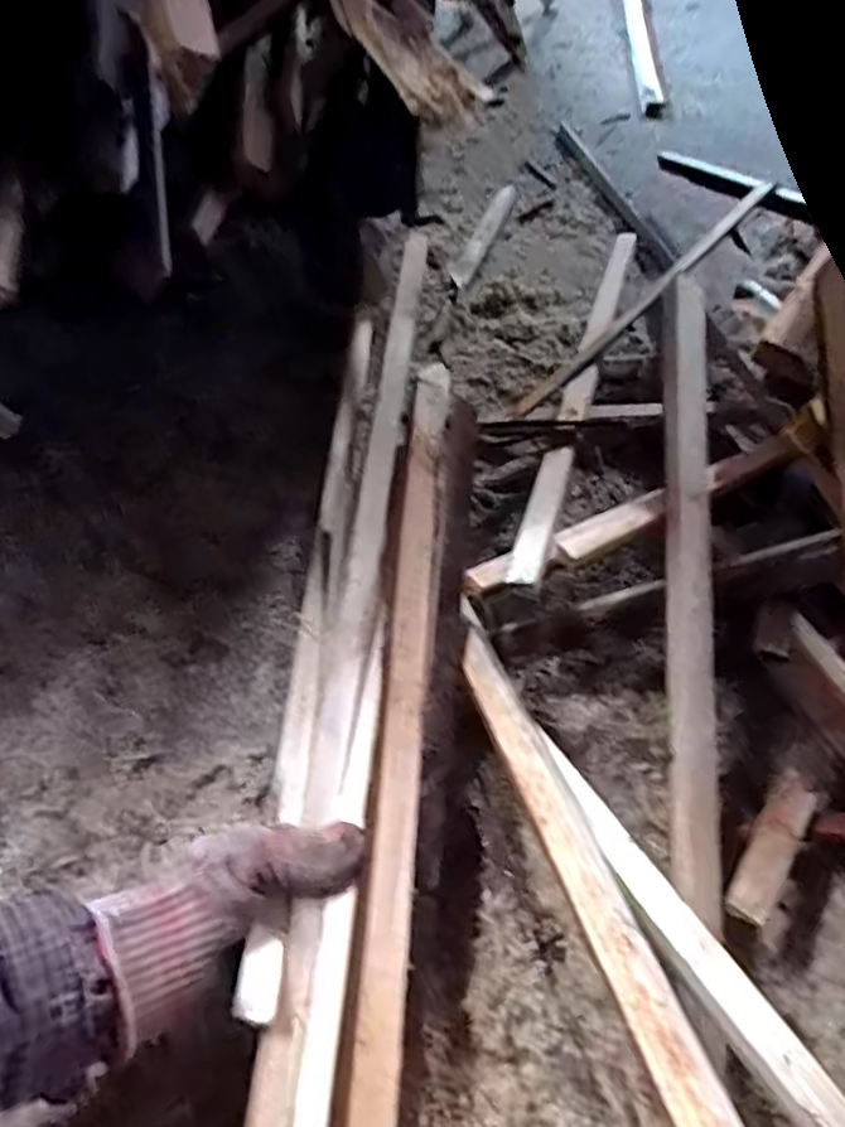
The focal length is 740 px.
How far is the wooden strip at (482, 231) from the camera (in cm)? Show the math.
Endpoints: (513, 186), (453, 286)
True size ≈ 11.7 cm
Size in the image = √((513 − 453)² + (286 − 186)²) = 117 px
Distance from the camera = focal length × true size / size in the image = 740 × 11.7 / 117 = 74.0 cm
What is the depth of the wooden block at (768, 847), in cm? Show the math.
Endpoints: (802, 775), (739, 919)
True size ≈ 7.4 cm
Size in the image = √((802 − 739)² + (919 − 775)²) = 157 px
Distance from the camera = focal length × true size / size in the image = 740 × 7.4 / 157 = 34.9 cm
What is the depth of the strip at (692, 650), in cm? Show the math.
Endpoints: (683, 278), (696, 915)
True size ≈ 32.3 cm
Size in the image = √((696 − 683)² + (915 − 278)²) = 637 px
Distance from the camera = focal length × true size / size in the image = 740 × 32.3 / 637 = 37.5 cm
